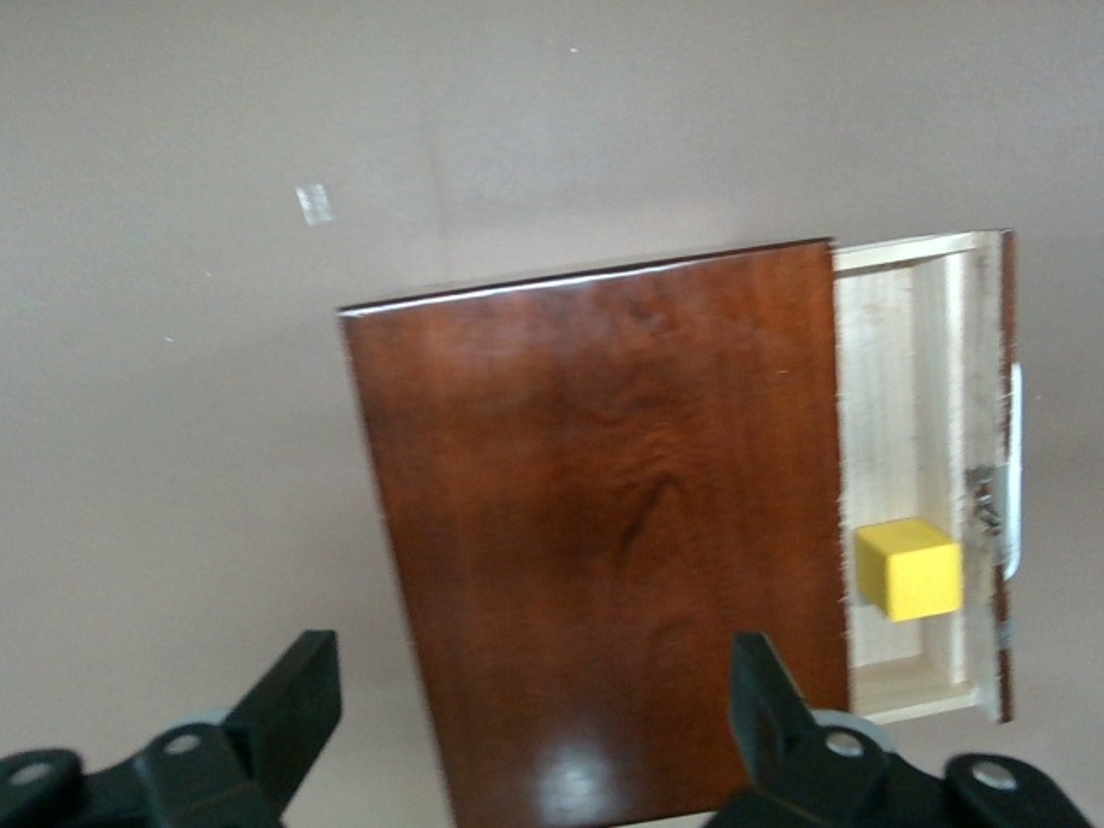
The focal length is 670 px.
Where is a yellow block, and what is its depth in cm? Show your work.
Position in the image: (906, 561)
Edge pixels: (909, 520), (909, 618)
Size in the image = 618 - 520 = 98 px
True size: about 6.8 cm
Distance = focal length * true size / size in the image = 670 * 6.8 / 98 = 46.5 cm
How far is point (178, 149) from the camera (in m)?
0.504
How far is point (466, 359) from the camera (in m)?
0.346
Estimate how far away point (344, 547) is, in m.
0.585
